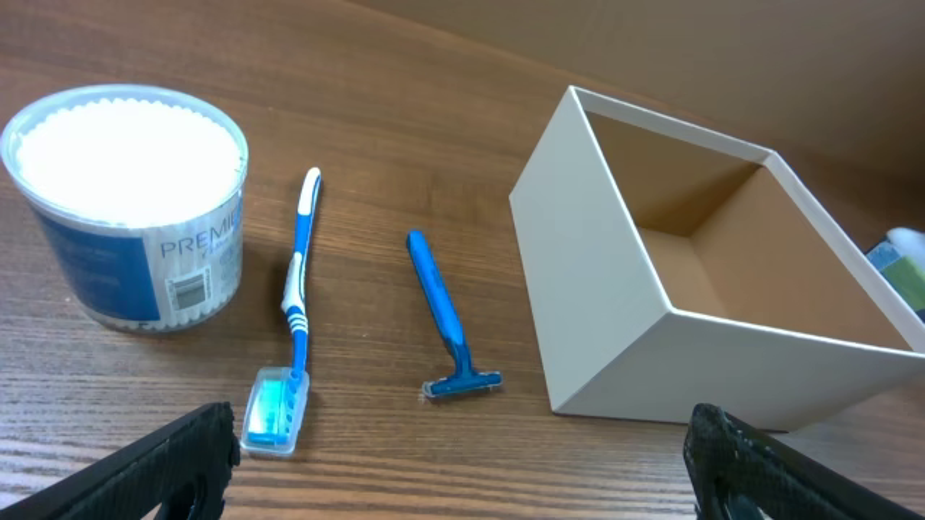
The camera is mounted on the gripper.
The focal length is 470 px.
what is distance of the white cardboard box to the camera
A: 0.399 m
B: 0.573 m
A
